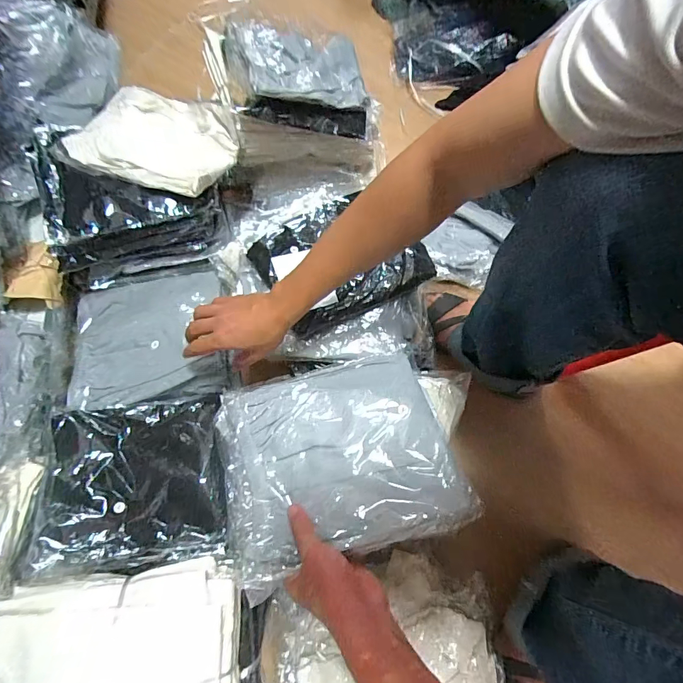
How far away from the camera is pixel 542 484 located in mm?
657

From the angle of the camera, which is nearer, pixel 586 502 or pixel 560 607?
pixel 560 607

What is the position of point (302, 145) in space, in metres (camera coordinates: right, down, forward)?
(-0.070, -0.347, 0.698)

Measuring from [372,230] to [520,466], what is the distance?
50.0 cm

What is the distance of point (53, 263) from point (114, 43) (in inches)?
17.99

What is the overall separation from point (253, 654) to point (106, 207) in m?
0.645

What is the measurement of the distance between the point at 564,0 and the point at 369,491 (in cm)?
95.9

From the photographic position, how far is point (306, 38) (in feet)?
2.111

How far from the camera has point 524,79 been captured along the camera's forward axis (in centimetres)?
28.8

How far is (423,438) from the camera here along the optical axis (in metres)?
0.459

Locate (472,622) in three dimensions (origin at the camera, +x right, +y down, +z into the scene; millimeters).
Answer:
(159, 342, 479)

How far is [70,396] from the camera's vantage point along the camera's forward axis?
61.2cm

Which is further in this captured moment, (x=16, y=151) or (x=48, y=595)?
(x=16, y=151)

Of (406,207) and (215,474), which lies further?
(215,474)

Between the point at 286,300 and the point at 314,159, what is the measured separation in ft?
1.220

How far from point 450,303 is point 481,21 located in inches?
25.77

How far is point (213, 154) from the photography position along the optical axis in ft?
2.052

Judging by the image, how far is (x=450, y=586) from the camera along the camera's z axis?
1.633 feet

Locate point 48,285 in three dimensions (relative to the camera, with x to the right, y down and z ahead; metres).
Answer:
(-0.469, -0.090, 0.629)

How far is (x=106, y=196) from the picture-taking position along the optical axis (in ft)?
1.896

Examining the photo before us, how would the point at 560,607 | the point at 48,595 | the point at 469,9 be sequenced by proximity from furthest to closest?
the point at 469,9 > the point at 48,595 > the point at 560,607

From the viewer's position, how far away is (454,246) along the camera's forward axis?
2.315 feet

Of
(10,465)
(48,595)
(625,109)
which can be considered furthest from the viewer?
(10,465)
